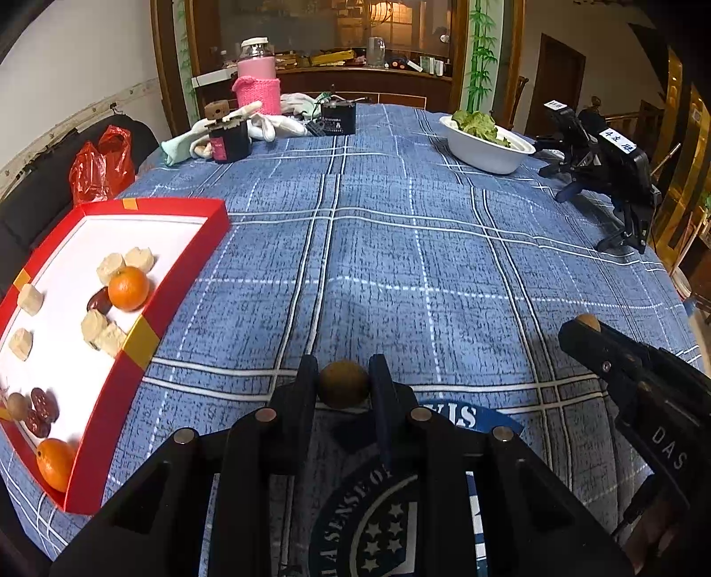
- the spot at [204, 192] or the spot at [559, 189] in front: the spot at [204, 192]
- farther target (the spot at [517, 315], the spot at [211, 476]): the spot at [517, 315]
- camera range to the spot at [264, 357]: 15 cm
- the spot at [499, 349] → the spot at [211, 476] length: 16 cm
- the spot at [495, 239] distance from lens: 22 cm
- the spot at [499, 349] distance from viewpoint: 15 cm
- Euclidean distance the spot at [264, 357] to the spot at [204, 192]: 22 cm
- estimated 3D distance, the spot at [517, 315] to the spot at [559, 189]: 33 cm
